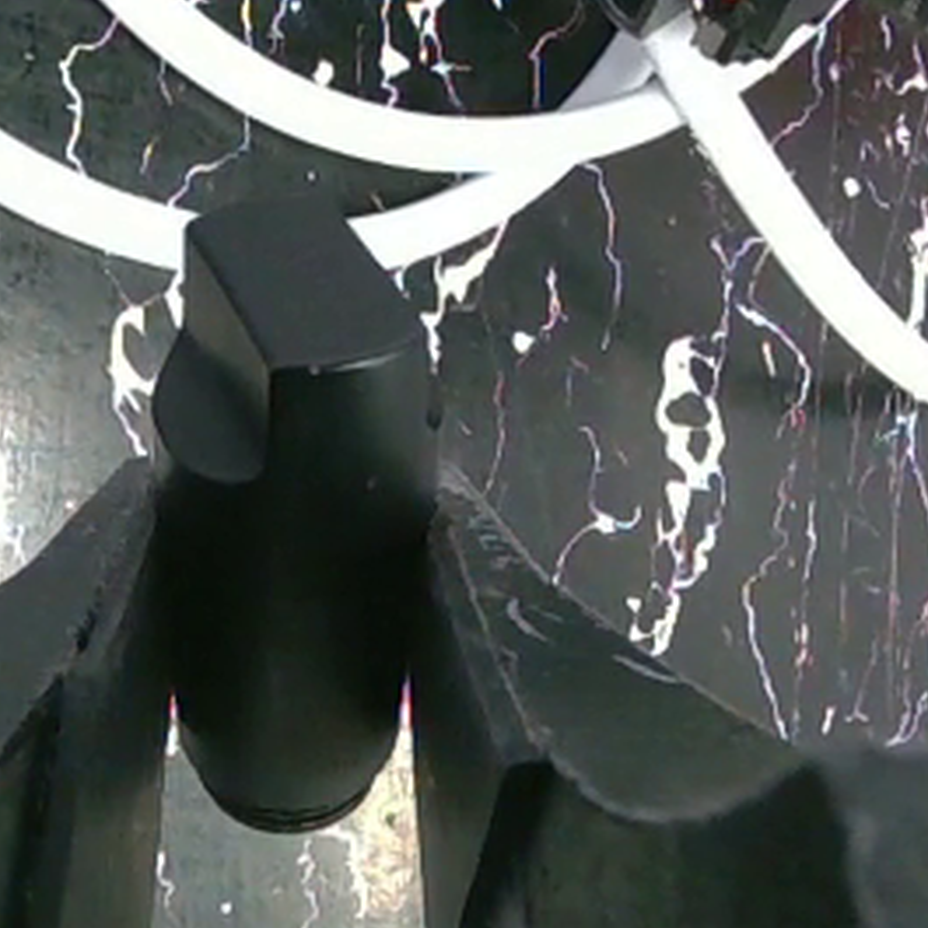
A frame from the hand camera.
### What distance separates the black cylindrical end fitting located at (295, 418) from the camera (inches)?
About 4 inches.

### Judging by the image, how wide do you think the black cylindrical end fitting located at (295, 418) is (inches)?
About 1 inch.

